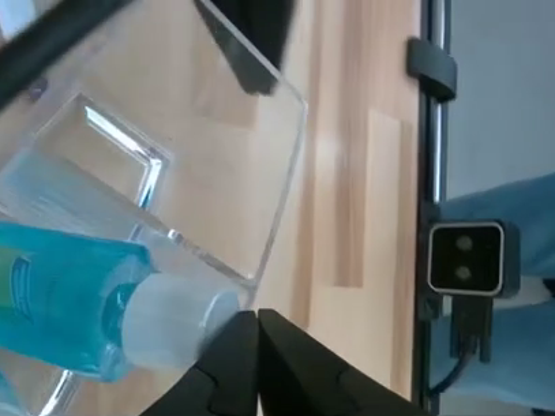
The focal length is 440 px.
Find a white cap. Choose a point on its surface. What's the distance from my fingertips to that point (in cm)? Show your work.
Where the fingertips would meet: pixel (259, 326), depth ≈ 11.0 cm
White cap: pixel (180, 308), depth ≈ 9.7 cm
Forward = object depth - fingertip depth = 9.7 - 11.0 = -1.3 cm
Right of the fingertips ≈ -1.8 cm
Down from the fingertips ≈ -0.6 cm
Straight-line distance = √(forward² + right² + down²) = √((-1.3)² + (-1.8)² + (-0.6)²) = 2.3 cm
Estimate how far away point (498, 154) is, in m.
2.016
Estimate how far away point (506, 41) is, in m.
2.119
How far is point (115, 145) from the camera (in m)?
0.180
